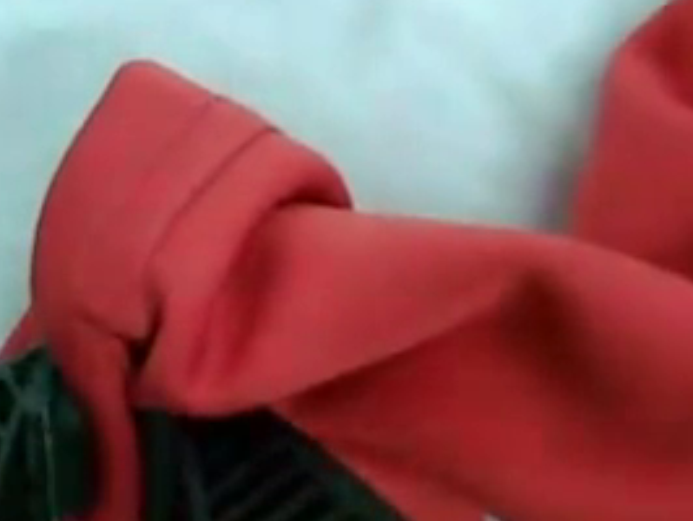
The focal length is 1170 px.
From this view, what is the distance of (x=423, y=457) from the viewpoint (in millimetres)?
135

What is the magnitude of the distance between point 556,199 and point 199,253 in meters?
0.047

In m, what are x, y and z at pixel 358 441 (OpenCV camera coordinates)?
(0.001, 0.020, 0.136)

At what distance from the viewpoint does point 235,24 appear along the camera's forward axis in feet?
0.474

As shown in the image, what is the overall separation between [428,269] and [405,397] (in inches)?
0.67

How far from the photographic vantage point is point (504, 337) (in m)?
0.130

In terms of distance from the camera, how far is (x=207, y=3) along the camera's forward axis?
0.144 metres

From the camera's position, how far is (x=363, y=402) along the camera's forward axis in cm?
13.4

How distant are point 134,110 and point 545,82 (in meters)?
0.048

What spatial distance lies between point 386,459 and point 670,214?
0.135 ft

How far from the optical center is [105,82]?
147 mm

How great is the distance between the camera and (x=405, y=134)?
0.145 m

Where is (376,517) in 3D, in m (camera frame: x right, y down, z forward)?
(0.002, 0.022, 0.104)

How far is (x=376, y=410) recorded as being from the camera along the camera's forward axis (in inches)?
5.25

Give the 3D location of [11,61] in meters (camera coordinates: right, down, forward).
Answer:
(-0.043, -0.026, 0.148)

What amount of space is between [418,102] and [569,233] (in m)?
0.023

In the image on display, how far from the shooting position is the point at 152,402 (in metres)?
0.121
